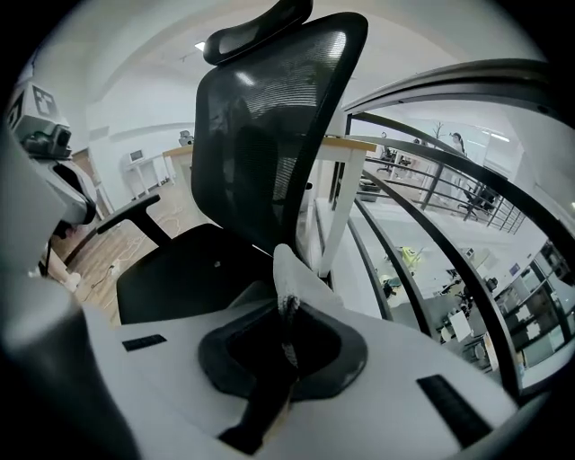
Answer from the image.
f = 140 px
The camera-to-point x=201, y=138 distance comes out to 323 mm.
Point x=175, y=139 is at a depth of 2650 mm.
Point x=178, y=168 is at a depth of 460 mm.
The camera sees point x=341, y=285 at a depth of 632 mm.
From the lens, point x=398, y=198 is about 392 mm away.
